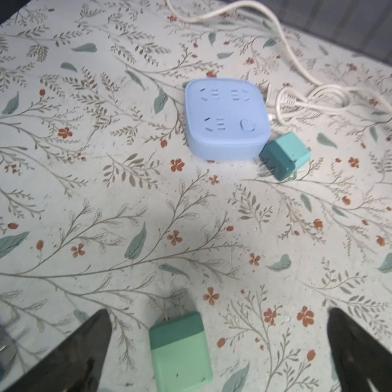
**I'm trying to aim at the teal plug at 284,156 — tell me the sideways and up/down shift.
a. left 7.8cm and up 1.4cm b. right 7.8cm and up 1.4cm**
b

**How far do I need to slide sideways to line up with the blue square socket block at 225,118?**
Right 1.1cm

**How far must I translate sideways so my jaws align with the green plug at 179,350?
a. left 2.8cm b. right 2.8cm**
a

**In the tool frame, what's the up-or-down component of the offset to the green plug at 179,350 from the tool axis?
a. up 8.1cm b. down 8.1cm**
b

**Going 30cm along the direction the fingers point: short of the blue square socket block at 225,118 still?
a. No b. Yes**
a

**The teal plug at 284,156 — depth?
a. 24.9cm b. 76.3cm c. 14.2cm d. 43.6cm**
a

**How far ahead of the fingertips is the green plug at 179,350, measured along the gripper's pointing direction?
a. 3.7cm b. 5.9cm c. 2.4cm**
a

**How far should the fingers shift up or down, in the wrist frame, to be in line with the blue square socket block at 225,118?
a. up 4.9cm b. down 4.9cm**
a

